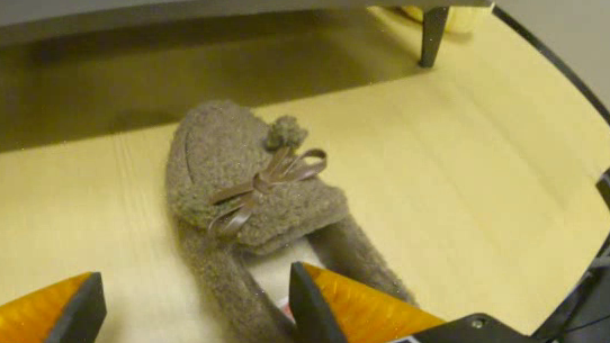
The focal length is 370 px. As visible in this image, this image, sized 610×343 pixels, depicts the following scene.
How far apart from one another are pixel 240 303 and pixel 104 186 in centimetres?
13.3

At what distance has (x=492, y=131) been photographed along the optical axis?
36.3 cm

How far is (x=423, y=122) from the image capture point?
339mm

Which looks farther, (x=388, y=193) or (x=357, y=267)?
(x=388, y=193)

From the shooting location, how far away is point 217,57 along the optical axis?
32.1 cm

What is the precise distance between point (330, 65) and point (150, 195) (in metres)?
0.23

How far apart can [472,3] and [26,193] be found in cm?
40.9

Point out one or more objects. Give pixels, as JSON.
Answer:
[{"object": "bow", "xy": [278, 172]}]

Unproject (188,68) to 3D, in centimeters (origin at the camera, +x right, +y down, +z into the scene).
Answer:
(-10.5, -10.8, 30.5)

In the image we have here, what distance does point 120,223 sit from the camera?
208 mm

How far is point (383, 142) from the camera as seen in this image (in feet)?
1.01

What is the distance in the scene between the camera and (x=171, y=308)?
0.19 meters

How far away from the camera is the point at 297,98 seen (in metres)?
0.31

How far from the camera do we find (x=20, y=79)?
240 millimetres

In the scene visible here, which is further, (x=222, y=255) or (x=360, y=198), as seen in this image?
(x=360, y=198)

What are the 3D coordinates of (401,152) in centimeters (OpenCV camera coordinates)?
(8.4, -1.5, 30.7)

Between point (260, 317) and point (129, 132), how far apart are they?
18.4 cm

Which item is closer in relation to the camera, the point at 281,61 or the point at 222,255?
the point at 222,255
